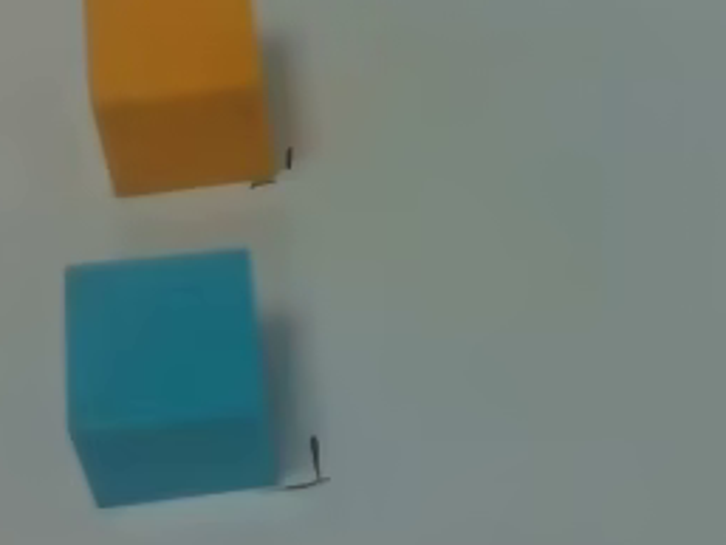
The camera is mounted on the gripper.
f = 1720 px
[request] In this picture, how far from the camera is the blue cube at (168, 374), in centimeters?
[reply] Roughly 36.2 centimeters.
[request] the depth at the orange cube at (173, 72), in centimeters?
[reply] Roughly 40.4 centimeters.
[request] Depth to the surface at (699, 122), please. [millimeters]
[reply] Roughly 443 millimeters.
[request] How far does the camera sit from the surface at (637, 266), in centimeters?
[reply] Roughly 42.0 centimeters.
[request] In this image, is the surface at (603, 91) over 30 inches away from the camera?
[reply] No.
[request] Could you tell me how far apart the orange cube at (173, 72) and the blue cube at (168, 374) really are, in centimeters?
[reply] Roughly 8.0 centimeters.
